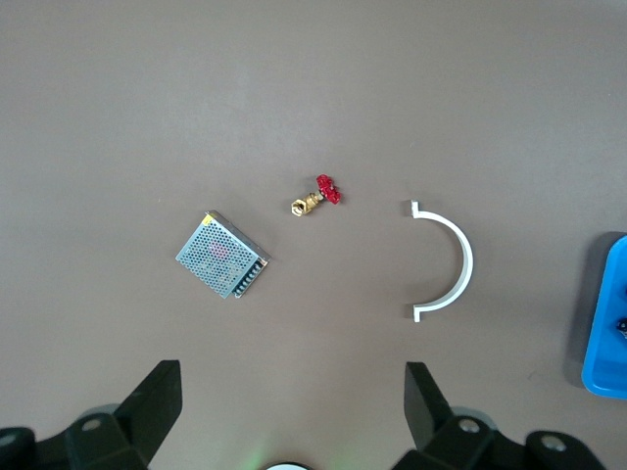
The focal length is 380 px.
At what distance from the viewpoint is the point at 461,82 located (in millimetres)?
569

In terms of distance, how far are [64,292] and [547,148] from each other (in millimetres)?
876

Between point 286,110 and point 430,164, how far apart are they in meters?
0.24

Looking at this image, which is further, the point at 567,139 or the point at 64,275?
the point at 64,275

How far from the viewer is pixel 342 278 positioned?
0.65 metres

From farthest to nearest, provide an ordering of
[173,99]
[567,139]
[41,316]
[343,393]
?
[41,316]
[343,393]
[173,99]
[567,139]

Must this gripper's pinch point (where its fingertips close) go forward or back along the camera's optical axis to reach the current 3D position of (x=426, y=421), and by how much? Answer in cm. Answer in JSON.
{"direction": "back", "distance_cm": 4.4}

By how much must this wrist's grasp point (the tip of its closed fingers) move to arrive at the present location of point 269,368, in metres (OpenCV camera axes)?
(-0.075, 0.175, 0.531)

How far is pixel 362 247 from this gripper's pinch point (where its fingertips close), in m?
0.48

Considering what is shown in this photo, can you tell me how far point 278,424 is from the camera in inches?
28.10

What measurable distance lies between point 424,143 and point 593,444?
0.59 metres

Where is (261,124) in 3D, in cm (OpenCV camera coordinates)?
(-9.0, -18.6, 61.7)

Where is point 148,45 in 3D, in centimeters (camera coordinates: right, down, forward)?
(-27.5, -31.7, 61.6)

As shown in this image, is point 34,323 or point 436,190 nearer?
point 436,190

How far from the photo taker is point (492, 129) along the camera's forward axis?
57.6cm

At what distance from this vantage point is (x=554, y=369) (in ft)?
2.07

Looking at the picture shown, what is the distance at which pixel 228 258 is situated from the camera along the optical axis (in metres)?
0.64

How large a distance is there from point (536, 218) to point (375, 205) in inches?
9.88

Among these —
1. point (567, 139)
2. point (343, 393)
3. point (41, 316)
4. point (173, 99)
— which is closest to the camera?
point (567, 139)

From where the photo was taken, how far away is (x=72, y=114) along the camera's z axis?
25.64 inches

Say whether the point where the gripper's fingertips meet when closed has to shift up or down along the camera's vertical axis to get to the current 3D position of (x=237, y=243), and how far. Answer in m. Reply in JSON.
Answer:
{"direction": "up", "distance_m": 0.056}

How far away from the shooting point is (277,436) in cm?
71.9

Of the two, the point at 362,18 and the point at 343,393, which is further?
the point at 343,393

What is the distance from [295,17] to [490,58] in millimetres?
301

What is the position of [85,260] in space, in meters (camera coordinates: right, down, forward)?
(-0.429, 0.040, 0.700)

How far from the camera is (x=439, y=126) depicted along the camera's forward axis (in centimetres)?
58.4

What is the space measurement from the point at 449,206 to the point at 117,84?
586 mm
